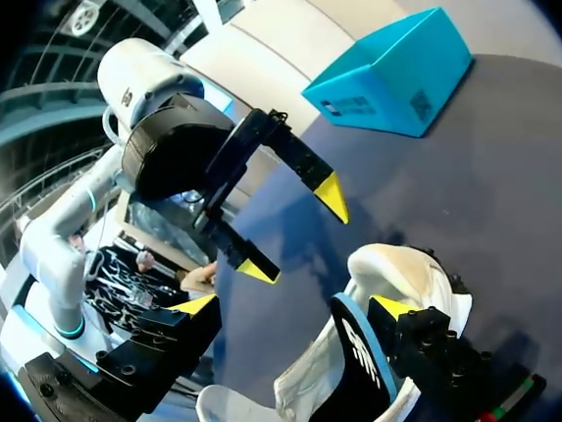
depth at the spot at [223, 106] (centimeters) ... 151.7
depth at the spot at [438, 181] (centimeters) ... 20.2
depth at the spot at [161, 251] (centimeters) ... 239.5
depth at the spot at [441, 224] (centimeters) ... 17.5
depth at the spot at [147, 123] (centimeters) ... 10.0
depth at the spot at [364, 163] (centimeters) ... 35.6
